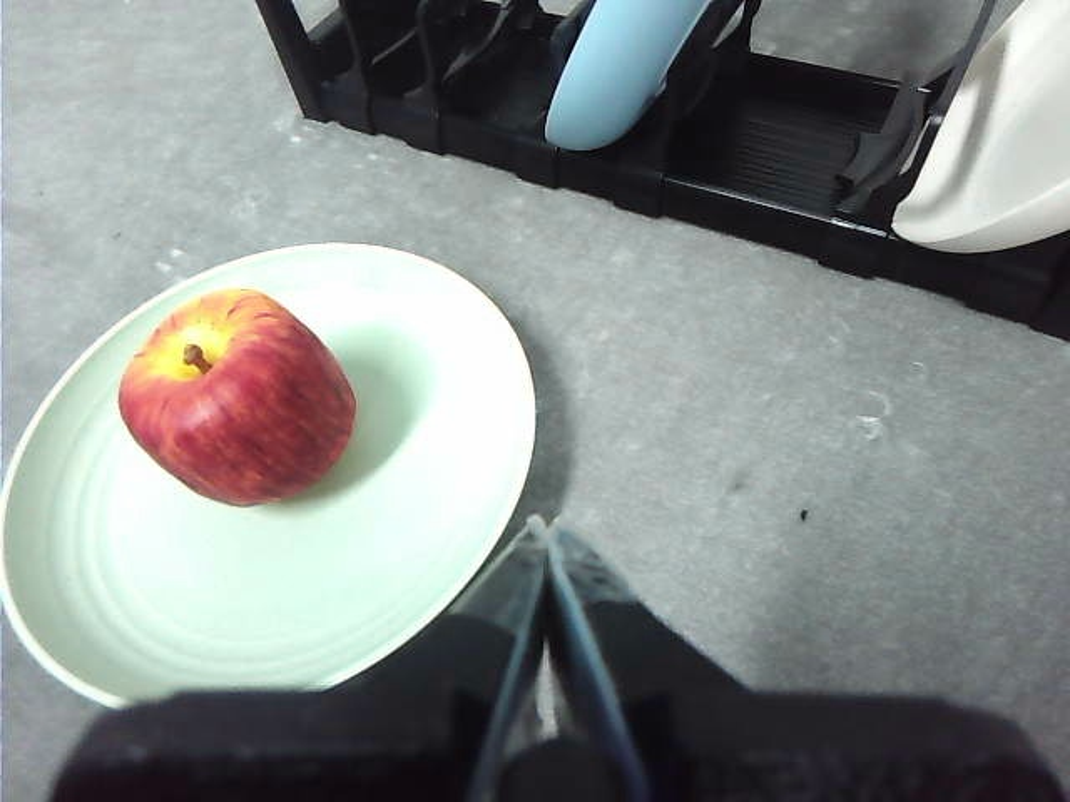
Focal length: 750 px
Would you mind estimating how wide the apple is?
Around 7.4 cm
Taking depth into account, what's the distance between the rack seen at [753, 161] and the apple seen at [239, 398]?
Around 26.0 cm
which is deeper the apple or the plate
The plate
